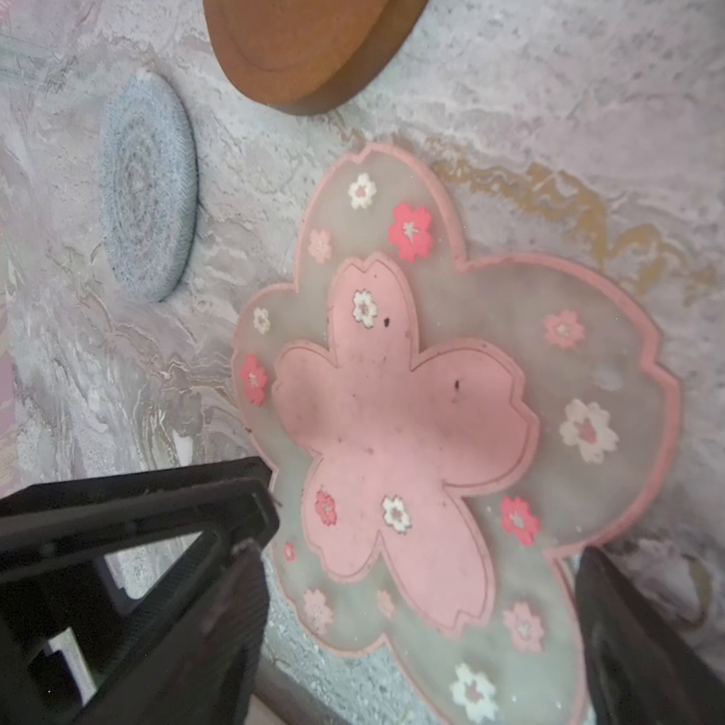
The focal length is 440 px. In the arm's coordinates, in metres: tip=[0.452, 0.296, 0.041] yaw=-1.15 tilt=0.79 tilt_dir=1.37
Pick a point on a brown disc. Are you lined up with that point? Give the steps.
Brown disc: at (312, 12)
Going straight down, the gripper lands at: (469, 532)
Gap right in the image: about -0.047 m
Gap up in the image: about 0.134 m
Image right, in the arm's axes = (cos(yaw), sin(yaw)) = (cos(-1.15), sin(-1.15)) = (0.408, -0.913)
Image up, in the arm's axes = (-sin(yaw), cos(yaw)) = (0.913, 0.408)
Move = gap right * image right + gap up * image up = -0.047 * (0.408, -0.913) + 0.134 * (0.913, 0.408) = (0.103, 0.098) m
New position = tip + move = (0.452, 0.296) + (0.103, 0.098) = (0.555, 0.394) m
Length of the move = sqrt(0.103^2 + 0.098^2) = 0.142 m
Lined up (within 0.02 m)? 0.142 >= 0.02, so no
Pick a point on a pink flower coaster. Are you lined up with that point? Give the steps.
Pink flower coaster: at (460, 398)
Going straight down, the gripper lands at: (469, 532)
Gap right in the image: about -0.003 m
Gap up in the image: about 0.032 m
Image right, in the arm's axes = (cos(yaw), sin(yaw)) = (cos(-1.15), sin(-1.15)) = (0.408, -0.913)
Image up, in the arm's axes = (-sin(yaw), cos(yaw)) = (0.913, 0.408)
Move = gap right * image right + gap up * image up = -0.003 * (0.408, -0.913) + 0.032 * (0.913, 0.408) = (0.028, 0.016) m
New position = tip + move = (0.452, 0.296) + (0.028, 0.016) = (0.480, 0.312) m
Length of the move = sqrt(0.028^2 + 0.016^2) = 0.032 m
Lined up (within 0.02 m)? 0.032 >= 0.02, so no
